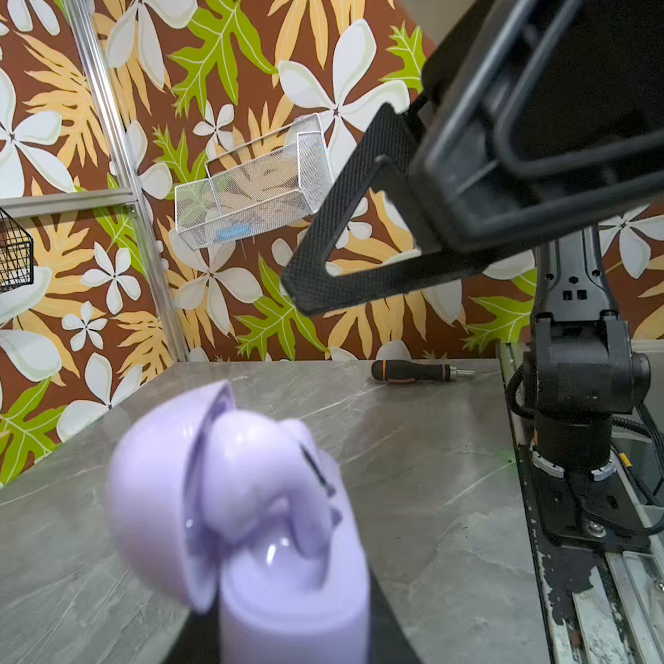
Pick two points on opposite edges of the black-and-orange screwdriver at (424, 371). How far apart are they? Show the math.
Real size ≈ 15.7 cm
Endpoints: (371, 371), (474, 371)
Size in the image = 474 - 371 = 103 px
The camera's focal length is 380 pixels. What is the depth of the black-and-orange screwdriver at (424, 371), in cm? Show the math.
Depth = focal length · real size / size in the image = 380 · 15.7 / 103 = 57.9 cm
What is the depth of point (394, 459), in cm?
46.2
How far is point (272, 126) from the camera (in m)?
0.69
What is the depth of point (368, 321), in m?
0.75
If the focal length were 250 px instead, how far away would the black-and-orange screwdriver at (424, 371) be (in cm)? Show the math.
Depth = focal length · real size / size in the image = 250 · 15.7 / 103 = 38.1 cm
